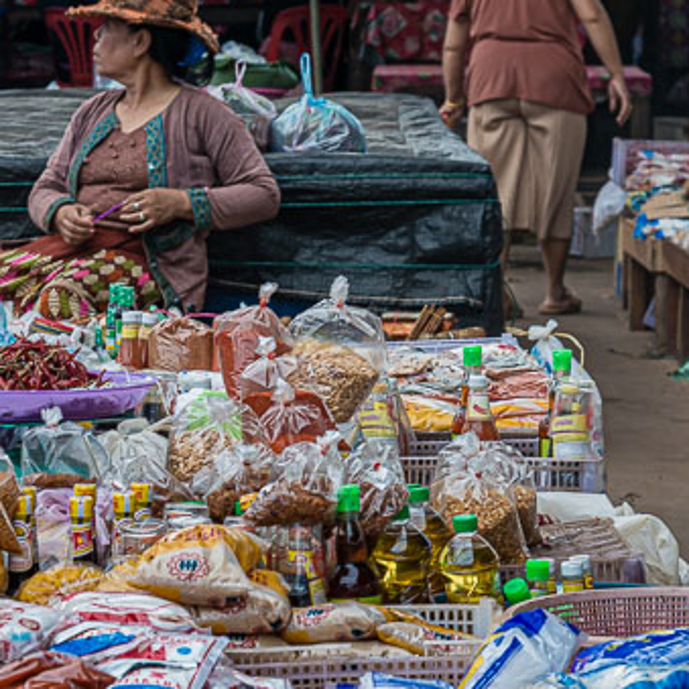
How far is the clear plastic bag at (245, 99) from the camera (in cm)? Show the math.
Edge pixels: (208, 85), (267, 149)
Physical size ≈ 30.2 cm
Size in the image = √((267 - 208)² + (149 - 85)²) = 87 px
Focal length ≈ 1970 px
Distance = focal length · physical size / size in the image = 1970 · 30.2 / 87 = 683.8 cm
